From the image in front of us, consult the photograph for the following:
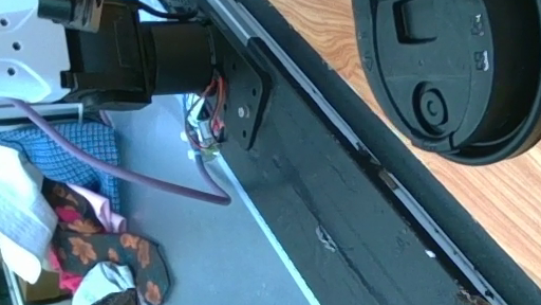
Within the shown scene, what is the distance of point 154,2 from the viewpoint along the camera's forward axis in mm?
691

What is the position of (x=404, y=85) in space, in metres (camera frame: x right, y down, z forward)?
(0.046, -0.023, 0.237)

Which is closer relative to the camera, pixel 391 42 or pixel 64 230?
pixel 391 42

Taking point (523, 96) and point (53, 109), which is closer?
point (523, 96)

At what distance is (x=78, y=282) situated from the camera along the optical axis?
3.101 feet

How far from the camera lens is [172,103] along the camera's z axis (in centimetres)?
72.6

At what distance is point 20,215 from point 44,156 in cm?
8.6

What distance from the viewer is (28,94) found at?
19.82 inches

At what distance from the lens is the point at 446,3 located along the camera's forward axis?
20.6cm

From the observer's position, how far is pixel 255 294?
0.608 meters

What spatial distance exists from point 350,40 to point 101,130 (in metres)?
0.542

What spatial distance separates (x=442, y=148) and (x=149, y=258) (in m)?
0.655

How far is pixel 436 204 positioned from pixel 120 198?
59.8 centimetres

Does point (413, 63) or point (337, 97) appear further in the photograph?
point (337, 97)

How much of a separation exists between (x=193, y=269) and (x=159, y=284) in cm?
10.3

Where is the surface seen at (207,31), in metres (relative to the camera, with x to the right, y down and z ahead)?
(-0.054, -0.103, 0.608)

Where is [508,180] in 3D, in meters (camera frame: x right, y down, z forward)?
(0.122, 0.015, 0.345)

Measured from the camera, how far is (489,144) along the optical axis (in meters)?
0.219

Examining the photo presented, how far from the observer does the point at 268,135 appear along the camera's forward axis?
1.827 feet

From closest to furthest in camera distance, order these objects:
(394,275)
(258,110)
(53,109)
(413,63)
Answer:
(413,63) → (394,275) → (258,110) → (53,109)

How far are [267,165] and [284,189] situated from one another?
3.1 centimetres

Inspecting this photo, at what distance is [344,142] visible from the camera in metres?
0.477

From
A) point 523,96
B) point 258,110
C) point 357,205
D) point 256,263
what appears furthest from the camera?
point 256,263
